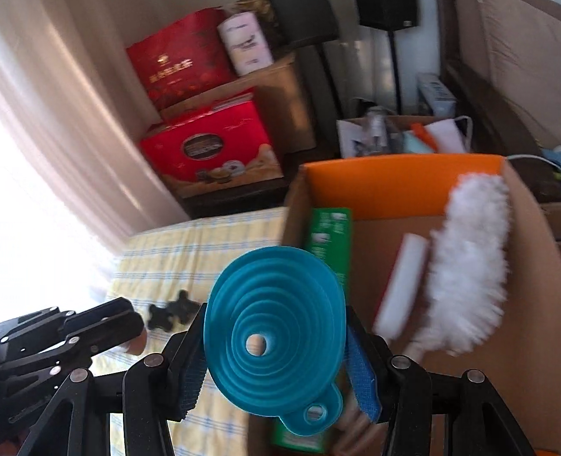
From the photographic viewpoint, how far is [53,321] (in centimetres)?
12.9

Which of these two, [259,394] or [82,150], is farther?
[82,150]

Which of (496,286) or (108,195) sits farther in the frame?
(108,195)

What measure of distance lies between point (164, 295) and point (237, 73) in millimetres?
560

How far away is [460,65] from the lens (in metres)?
0.61

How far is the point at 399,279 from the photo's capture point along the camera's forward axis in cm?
21.2

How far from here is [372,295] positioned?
10.41 inches

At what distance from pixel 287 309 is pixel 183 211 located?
0.65 metres

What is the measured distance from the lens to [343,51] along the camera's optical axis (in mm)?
788

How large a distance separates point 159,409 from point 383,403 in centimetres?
6.5

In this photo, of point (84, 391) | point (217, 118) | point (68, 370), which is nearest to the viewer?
point (84, 391)

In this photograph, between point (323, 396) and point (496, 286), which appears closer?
point (323, 396)

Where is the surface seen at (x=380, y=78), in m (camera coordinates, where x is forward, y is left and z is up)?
(0.836, -0.373, 0.557)

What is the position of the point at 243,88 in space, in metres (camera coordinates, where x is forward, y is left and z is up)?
(0.592, 0.088, 0.343)

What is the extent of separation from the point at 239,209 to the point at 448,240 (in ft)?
1.95

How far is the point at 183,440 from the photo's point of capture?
21.7 cm

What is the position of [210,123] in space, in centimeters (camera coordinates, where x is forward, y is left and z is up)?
(57.3, 16.2, 24.4)

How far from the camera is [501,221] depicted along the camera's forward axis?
0.20 meters

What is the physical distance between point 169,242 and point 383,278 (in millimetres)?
330

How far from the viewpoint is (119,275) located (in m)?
0.41

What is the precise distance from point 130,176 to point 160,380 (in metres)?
0.59

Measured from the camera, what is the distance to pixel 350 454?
0.551 feet

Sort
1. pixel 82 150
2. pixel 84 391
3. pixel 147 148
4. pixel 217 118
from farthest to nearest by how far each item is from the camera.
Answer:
pixel 147 148 → pixel 217 118 → pixel 82 150 → pixel 84 391
